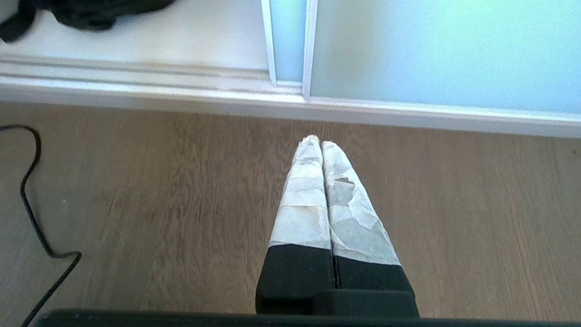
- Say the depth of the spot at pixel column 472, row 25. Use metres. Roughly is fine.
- About 0.51 metres.
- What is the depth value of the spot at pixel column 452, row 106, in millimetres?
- Maybe 726 millimetres.
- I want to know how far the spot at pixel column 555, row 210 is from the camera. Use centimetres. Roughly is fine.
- The depth is 74 centimetres.
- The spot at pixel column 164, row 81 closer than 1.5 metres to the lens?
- Yes
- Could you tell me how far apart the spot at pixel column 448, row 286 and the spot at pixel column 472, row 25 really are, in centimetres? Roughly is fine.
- About 55 centimetres, straight-line.
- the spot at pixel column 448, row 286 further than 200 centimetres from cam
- No
